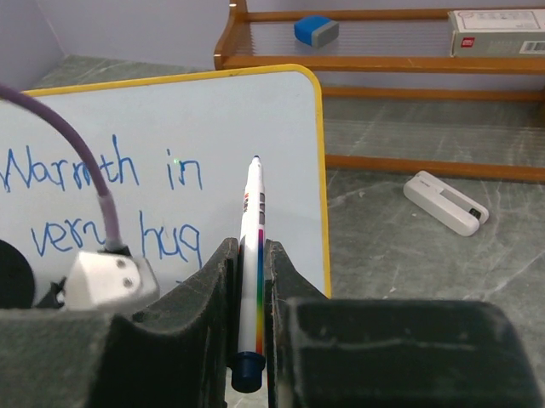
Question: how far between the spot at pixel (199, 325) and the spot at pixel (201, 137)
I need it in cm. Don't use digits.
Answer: twenty-eight centimetres

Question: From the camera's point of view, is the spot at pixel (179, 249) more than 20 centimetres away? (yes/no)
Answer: yes

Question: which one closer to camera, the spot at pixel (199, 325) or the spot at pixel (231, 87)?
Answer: the spot at pixel (199, 325)

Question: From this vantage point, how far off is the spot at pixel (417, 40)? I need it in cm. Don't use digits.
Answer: forty-nine centimetres

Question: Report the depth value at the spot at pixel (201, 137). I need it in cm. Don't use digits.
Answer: thirty-three centimetres

